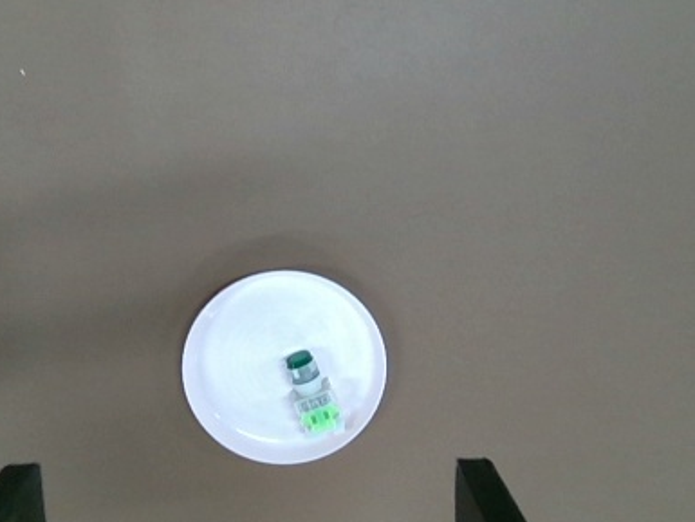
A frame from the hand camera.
- What's the 3D distance pixel (253, 463) to pixel (239, 286)?
- It comes to 180 mm.
- What's the 3D distance pixel (529, 29) to pixel (143, 60)?
- It comes to 335 mm.
- What's the 3D distance pixel (237, 401) to pixel (67, 13)?
- It comes to 376 mm.
- what depth is pixel (529, 29) at
- Roughly 605 mm.
- Please tell me the depth of pixel (253, 463) as seen from the camera.
- Approximately 675 mm.
